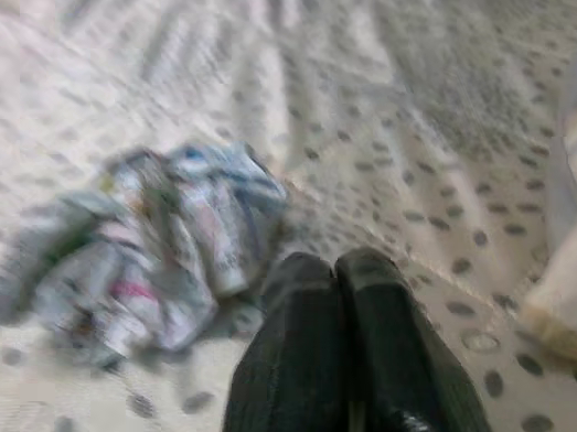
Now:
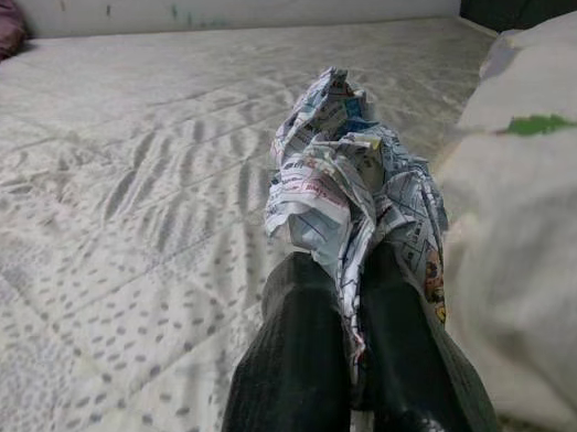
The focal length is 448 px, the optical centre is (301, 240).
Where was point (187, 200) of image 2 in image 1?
[188, 13]
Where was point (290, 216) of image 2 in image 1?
moved
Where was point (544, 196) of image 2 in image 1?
out of view
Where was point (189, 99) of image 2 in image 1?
out of view
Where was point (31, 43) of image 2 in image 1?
out of view
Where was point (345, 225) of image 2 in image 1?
moved
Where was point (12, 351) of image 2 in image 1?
out of view
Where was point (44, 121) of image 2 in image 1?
out of view
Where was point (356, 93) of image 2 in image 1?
moved
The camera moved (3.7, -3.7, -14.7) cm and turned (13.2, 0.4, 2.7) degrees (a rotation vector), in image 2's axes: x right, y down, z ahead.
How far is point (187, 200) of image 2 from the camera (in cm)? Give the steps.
Same point in image 1: (188, 13)
Lens distortion: small
Without the rotation = (188, 13) rotated by (-13.2, -0.4, -2.7) degrees = (187, 136)
Parallax in y = 136 - 200 = -64 px
Pixels from centre = 136 - 240 = -104 px
Depth = (focal length · move down - pixels from centre · move ahead) / parallax = (448 · (-3.7) - (-104) · (-14.7)) / (-64) = (-1657.6 - 1528.8) / (-64) = -3186.4 / (-64) = 49.8 cm
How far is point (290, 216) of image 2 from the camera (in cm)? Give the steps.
Same point in image 1: it moved, so can't triangulate
Depth ≈ 8.3 cm
